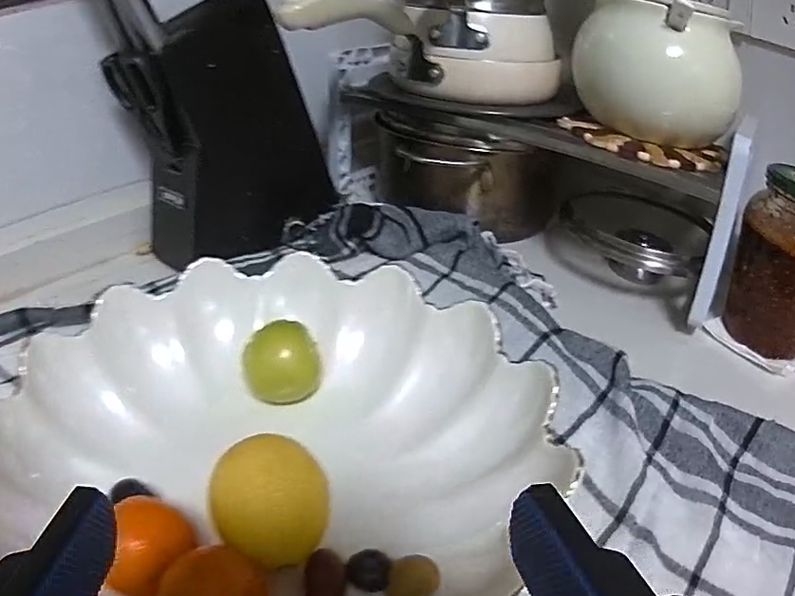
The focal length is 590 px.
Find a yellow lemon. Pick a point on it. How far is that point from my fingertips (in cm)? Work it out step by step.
Where the fingertips would meet: pixel (317, 491), depth ≈ 12.9 cm
Yellow lemon: pixel (268, 497), depth ≈ 23.4 cm
Forward = object depth - fingertip depth = 23.4 - 12.9 = 10.5 cm
Right of the fingertips ≈ -1.9 cm
Down from the fingertips ≈ 3.2 cm
Straight-line distance = √(forward² + right² + down²) = √(10.5² + (-1.9)² + 3.2²) = 11.1 cm
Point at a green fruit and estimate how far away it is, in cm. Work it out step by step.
Pixel: (281, 363)
Opposite edges: (281, 320), (281, 404)
Size in pixels = 404 - 320 = 84 px
True size ≈ 4.9 cm
Depth = focal length × true size / size in pixels = 590 × 4.9 / 84 = 34.4 cm
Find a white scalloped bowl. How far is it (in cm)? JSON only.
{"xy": [399, 344], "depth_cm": 35.0}
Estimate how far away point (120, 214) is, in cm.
52.9
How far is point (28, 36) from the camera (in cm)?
40.8
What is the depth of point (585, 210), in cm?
50.4
